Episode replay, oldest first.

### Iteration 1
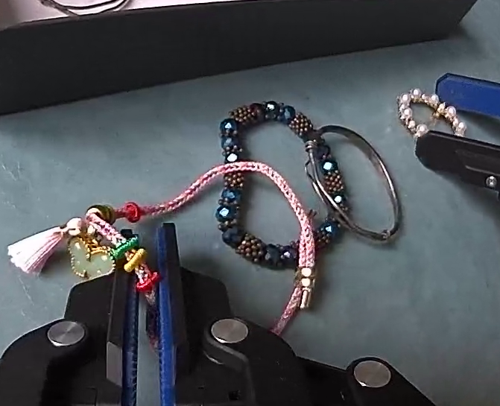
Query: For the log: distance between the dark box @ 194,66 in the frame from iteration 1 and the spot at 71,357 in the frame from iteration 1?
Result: 5 inches.

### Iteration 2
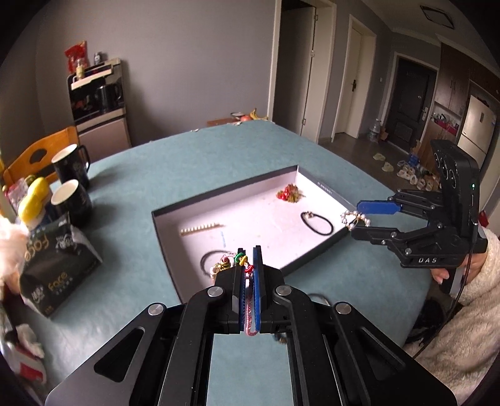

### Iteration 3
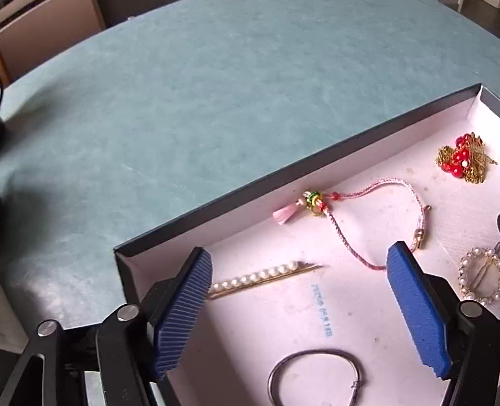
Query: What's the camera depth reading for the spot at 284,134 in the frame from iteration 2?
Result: 25 inches.
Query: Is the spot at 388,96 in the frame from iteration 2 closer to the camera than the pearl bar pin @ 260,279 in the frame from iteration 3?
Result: Nope.
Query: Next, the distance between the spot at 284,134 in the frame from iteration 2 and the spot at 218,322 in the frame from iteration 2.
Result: 26 inches.
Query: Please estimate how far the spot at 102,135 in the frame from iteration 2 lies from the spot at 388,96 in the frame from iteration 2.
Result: 171 inches.
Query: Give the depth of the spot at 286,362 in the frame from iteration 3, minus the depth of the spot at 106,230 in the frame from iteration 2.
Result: -5 inches.
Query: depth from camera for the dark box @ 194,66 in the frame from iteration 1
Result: 6 inches.
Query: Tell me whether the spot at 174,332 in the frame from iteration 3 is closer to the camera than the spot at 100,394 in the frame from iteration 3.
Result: Yep.
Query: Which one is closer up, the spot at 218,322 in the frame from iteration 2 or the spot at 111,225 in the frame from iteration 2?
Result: The spot at 218,322 in the frame from iteration 2.
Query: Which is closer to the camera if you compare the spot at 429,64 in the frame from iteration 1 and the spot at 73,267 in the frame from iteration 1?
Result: The spot at 73,267 in the frame from iteration 1.
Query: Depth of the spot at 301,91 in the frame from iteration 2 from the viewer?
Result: 86 inches.
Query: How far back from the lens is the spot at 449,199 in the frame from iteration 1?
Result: 8 inches.
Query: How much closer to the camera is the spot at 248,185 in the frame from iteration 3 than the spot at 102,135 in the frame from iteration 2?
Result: 24 inches.
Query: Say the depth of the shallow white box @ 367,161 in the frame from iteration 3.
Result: 8 inches.
